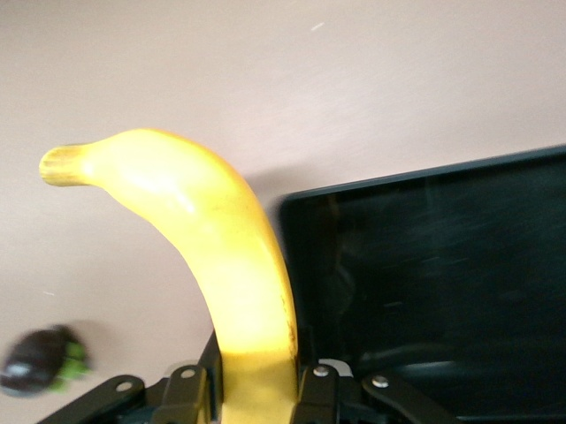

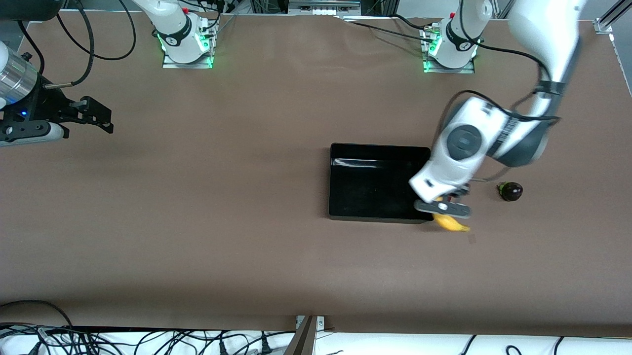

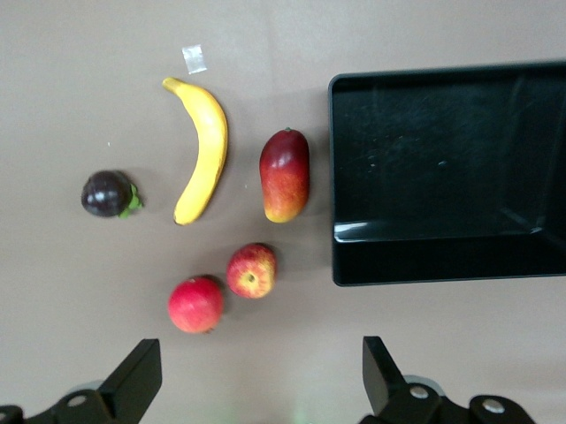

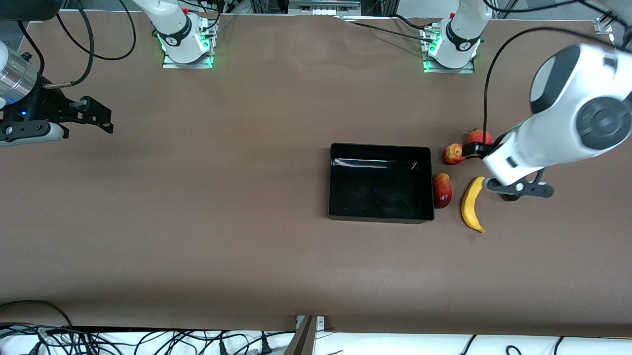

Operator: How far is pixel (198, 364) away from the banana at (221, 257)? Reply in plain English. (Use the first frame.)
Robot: The segment joining pixel (198, 364) and the banana at (221, 257) has a length of 41 mm.
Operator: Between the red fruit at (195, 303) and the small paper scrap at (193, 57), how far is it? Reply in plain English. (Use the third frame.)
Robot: The 3D distance between the small paper scrap at (193, 57) and the red fruit at (195, 303) comes to 321 mm.
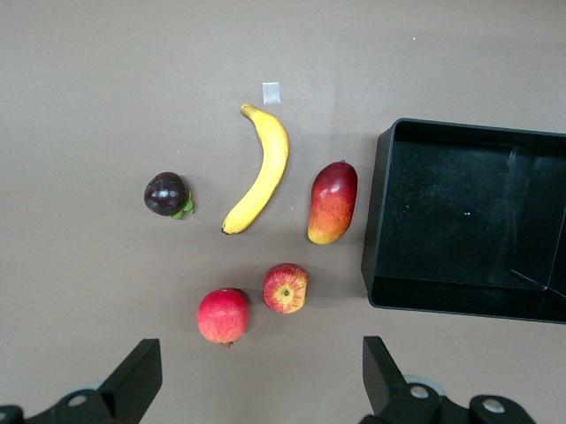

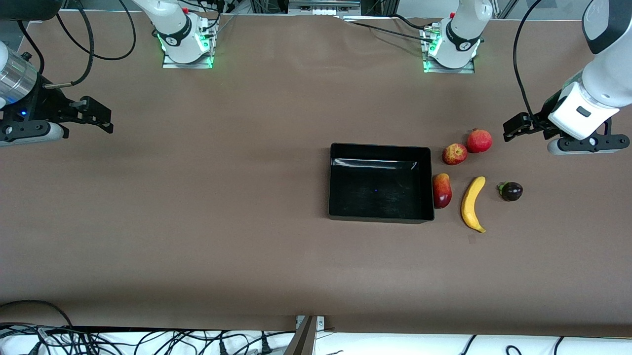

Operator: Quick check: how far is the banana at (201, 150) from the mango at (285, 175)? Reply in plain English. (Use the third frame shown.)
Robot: The direct distance between the banana at (201, 150) and the mango at (285, 175) works out to 110 mm.
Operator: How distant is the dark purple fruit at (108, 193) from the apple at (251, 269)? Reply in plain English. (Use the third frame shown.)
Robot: Going straight from the apple at (251, 269) to the dark purple fruit at (108, 193) covers 205 mm.
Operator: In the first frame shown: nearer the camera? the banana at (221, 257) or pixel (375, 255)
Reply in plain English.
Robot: In the comparison between the banana at (221, 257) and pixel (375, 255), the closer to the camera is the banana at (221, 257).
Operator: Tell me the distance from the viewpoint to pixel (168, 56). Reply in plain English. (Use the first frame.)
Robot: Pixel (168, 56) has a depth from the camera of 299 mm.
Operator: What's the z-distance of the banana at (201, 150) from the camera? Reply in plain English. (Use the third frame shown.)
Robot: In camera coordinates, the banana at (201, 150) has a depth of 424 mm.
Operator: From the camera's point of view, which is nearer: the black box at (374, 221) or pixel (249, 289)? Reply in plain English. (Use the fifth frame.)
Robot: Looking at the black box at (374, 221) and pixel (249, 289), what sits nearer the lens is the black box at (374, 221).
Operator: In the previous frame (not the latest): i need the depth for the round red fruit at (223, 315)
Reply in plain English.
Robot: The image puts the round red fruit at (223, 315) at a depth of 484 mm.
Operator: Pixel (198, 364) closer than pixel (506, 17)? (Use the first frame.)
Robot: yes
